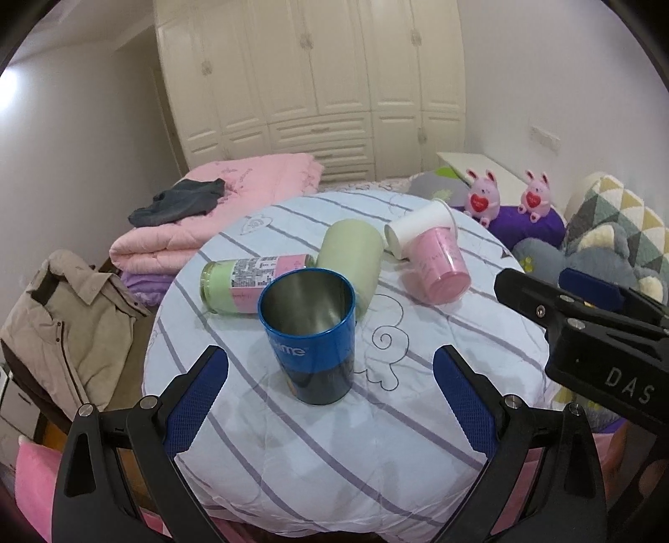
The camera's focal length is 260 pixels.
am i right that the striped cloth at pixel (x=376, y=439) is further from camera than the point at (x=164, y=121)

No

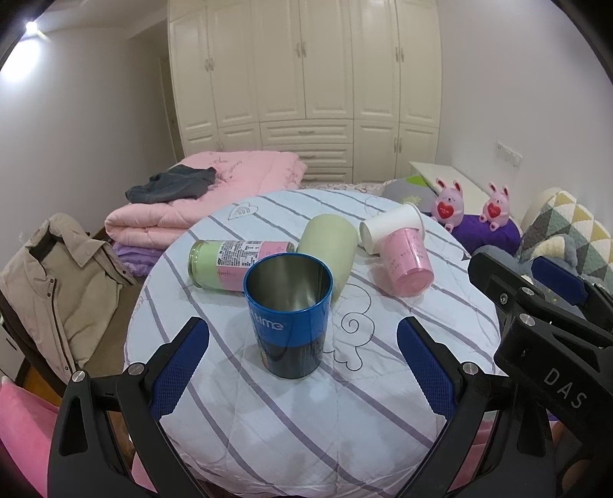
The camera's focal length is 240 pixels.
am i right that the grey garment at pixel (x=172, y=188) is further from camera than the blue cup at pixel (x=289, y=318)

Yes

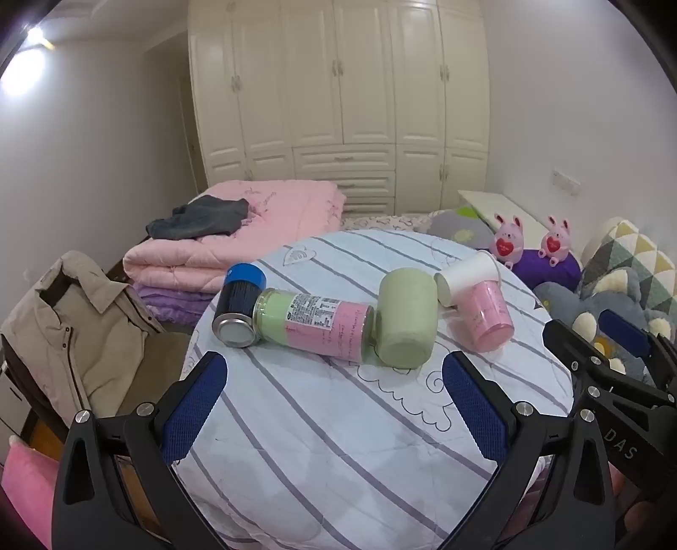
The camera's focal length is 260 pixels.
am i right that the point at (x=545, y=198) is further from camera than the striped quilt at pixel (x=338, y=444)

Yes

